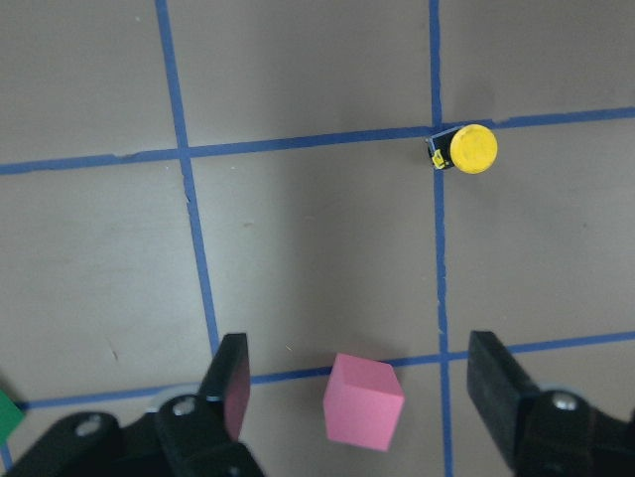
Question: Does the camera see the point at [377, 134] at a greater distance than the point at [482, 164]? Return a boolean.
Answer: true

Question: What is the depth value of the point at [256, 47]?
Answer: 41.0 cm

Question: What's the range from the camera to the point at [27, 116]?
Answer: 41.0 cm

Question: Could you estimate how far the point at [319, 33] is from the camera?
Answer: 41.1 cm

